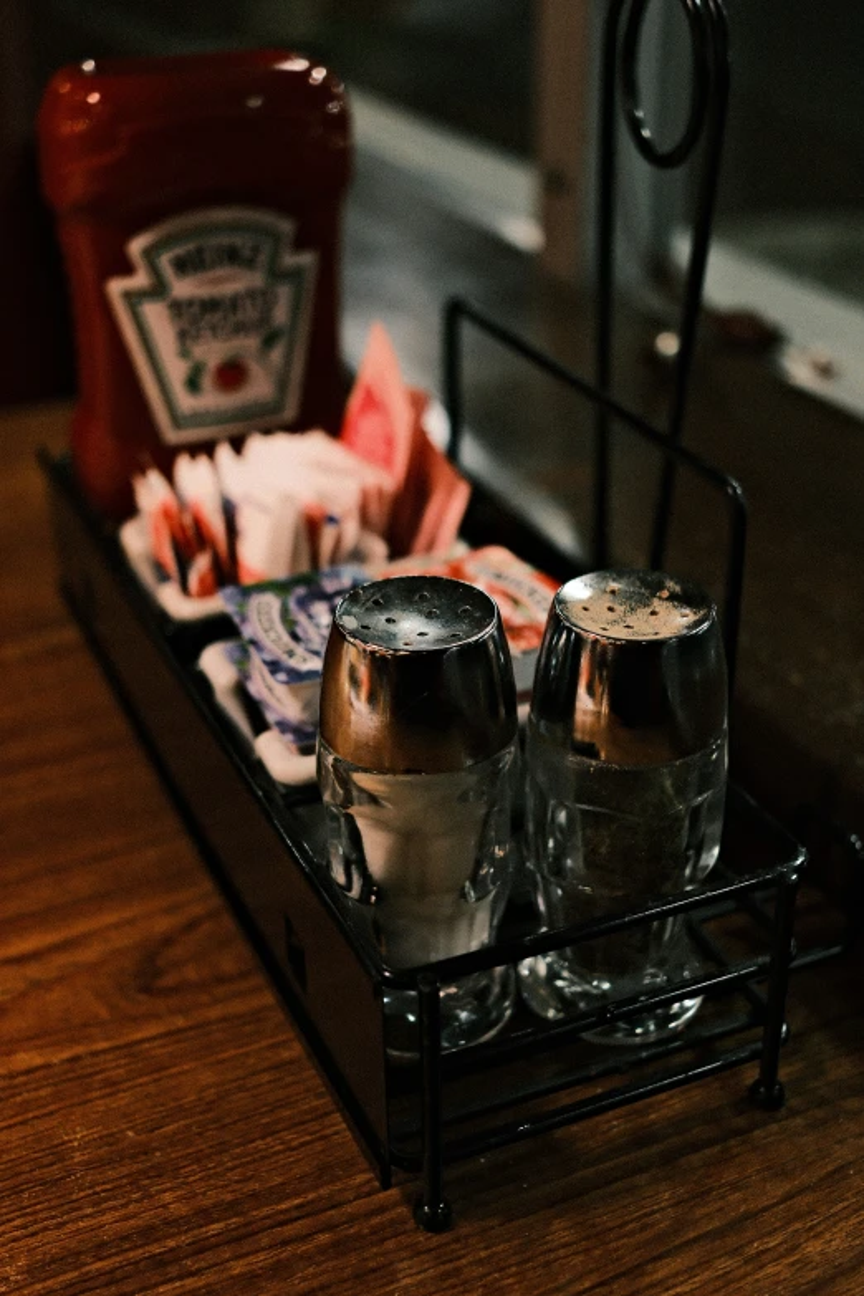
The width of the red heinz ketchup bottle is 77 millimetres.
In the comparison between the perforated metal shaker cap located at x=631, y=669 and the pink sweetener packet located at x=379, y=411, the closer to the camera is the perforated metal shaker cap.
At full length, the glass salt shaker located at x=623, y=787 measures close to 94 millimetres.
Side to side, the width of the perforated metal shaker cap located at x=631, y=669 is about 41 millimetres.
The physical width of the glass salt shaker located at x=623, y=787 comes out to 39 millimetres.
